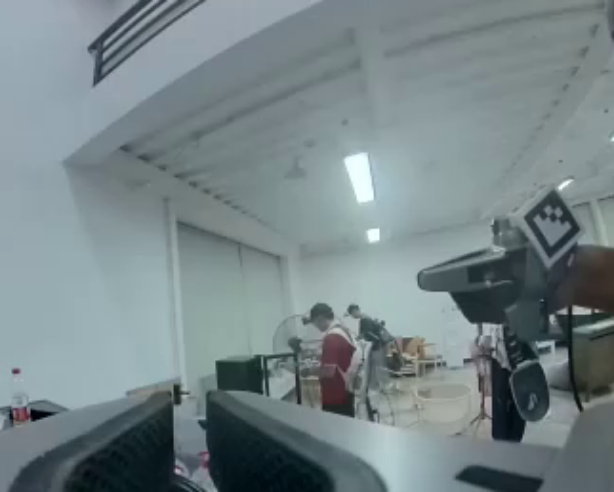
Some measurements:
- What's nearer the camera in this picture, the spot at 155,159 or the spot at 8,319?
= spot at 8,319
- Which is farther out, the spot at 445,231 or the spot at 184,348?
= spot at 445,231
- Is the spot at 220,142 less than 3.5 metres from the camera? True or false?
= True
